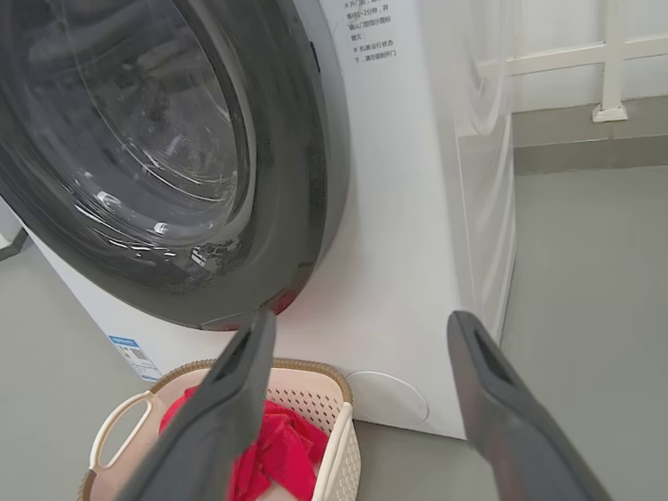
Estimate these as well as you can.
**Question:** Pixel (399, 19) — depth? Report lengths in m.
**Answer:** 0.268 meters from the camera.

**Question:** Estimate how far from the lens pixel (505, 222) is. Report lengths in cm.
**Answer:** Looks like 62.0 centimeters.

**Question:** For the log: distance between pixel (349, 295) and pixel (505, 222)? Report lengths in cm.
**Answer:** About 31.0 centimeters.

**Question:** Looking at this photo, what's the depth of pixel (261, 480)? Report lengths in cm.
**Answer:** The camera is 47.1 centimeters from pixel (261, 480).

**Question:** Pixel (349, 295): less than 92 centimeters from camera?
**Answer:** yes

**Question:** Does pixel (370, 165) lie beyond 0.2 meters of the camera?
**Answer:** yes

